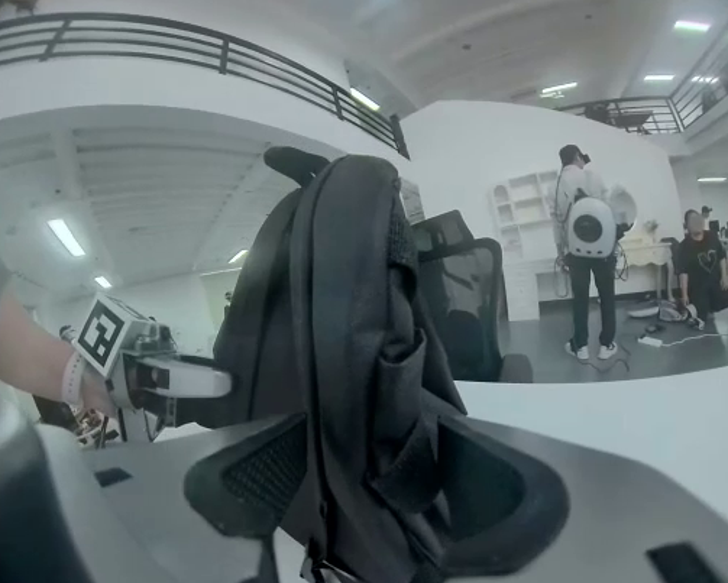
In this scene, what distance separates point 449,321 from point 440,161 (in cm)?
331.1

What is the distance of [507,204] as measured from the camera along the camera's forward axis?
8.525ft

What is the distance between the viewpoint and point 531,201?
2374mm

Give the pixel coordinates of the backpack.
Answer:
(346,347)

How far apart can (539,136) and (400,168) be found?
2094mm

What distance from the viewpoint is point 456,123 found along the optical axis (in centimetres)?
283.2

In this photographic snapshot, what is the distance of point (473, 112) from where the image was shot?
2.627 m

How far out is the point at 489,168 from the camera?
104.87 inches

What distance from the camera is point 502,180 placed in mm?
2582

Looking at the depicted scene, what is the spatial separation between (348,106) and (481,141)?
79.03 inches

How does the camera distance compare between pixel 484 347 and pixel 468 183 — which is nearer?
pixel 484 347

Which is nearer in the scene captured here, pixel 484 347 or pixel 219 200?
pixel 484 347

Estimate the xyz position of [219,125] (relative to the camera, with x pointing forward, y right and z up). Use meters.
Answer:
(1.255, -1.092, 1.251)

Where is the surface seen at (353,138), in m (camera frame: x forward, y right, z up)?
(2.303, -0.136, 1.822)

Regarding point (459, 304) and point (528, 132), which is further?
point (528, 132)

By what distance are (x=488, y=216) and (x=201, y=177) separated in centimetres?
374.3

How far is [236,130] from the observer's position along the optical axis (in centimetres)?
138.3

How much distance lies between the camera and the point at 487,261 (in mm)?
740
